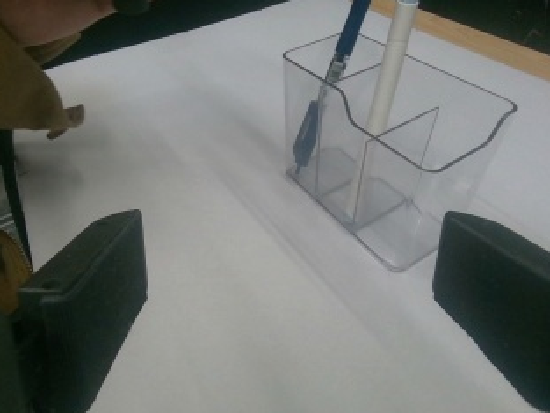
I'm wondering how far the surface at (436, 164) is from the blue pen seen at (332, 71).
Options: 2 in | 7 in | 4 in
4 in

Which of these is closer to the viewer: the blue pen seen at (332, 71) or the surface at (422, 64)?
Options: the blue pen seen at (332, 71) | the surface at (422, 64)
the surface at (422, 64)

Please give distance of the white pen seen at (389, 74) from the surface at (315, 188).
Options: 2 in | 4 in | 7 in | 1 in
4 in

